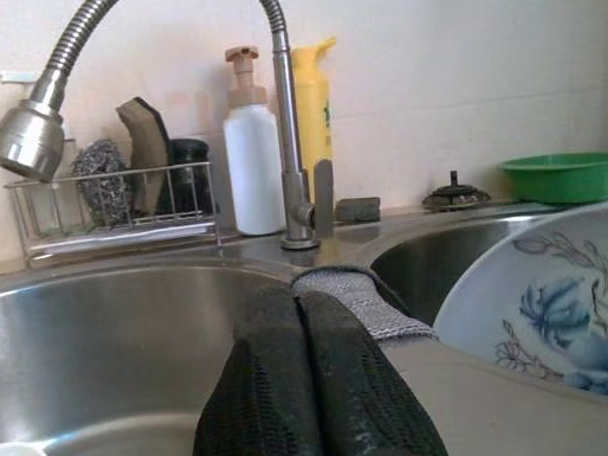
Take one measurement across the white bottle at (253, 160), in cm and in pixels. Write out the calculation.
Real span: about 19.0 cm
Endpoints: (240, 48), (263, 234)
Span in pixels = sqrt((263 - 240)^2 + (234 - 48)^2) = 187 px
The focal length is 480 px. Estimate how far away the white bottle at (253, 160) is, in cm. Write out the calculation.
Depth = focal length * real span / span in pixels = 480 * 19.0 / 187 = 48.8 cm
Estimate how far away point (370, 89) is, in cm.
55.9
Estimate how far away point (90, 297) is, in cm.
46.5
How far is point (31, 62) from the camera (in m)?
0.503
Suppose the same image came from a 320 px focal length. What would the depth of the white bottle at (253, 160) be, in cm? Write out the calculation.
Depth = focal length * real span / span in pixels = 320 * 19.0 / 187 = 32.5 cm
